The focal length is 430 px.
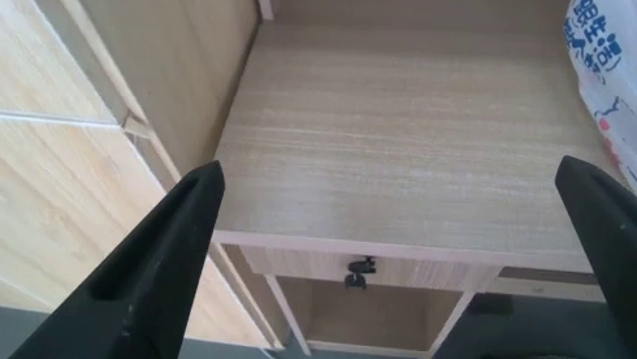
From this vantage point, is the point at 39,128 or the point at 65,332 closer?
the point at 65,332

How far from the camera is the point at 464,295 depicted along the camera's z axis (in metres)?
0.523

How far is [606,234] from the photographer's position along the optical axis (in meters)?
0.102

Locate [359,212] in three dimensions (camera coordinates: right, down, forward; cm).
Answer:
(3.6, 3.0, 37.6)

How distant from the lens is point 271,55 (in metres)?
0.501

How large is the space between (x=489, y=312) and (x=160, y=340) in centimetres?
98.0

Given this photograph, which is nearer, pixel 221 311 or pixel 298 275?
pixel 298 275

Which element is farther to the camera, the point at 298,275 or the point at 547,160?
the point at 298,275

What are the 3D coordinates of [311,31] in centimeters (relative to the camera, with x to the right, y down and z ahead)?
(-0.8, -17.7, 52.2)

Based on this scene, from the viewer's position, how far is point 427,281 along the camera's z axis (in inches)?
17.88

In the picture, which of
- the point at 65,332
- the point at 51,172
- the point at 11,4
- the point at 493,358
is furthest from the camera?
the point at 493,358

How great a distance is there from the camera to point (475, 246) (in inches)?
13.78

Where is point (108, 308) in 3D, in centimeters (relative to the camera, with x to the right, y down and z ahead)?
(-3.8, 2.4, 8.0)

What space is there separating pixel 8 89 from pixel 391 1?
426 mm

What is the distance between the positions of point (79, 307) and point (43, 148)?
334 mm

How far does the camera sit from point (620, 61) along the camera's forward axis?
36.1 cm

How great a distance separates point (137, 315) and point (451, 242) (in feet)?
1.015

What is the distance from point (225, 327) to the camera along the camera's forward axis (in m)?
0.761

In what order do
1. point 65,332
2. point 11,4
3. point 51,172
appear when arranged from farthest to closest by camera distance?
point 51,172 > point 11,4 > point 65,332

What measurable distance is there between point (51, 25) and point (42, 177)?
19.8 centimetres

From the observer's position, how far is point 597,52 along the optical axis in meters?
0.388

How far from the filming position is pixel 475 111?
0.438 meters

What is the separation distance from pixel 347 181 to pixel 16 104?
257 mm
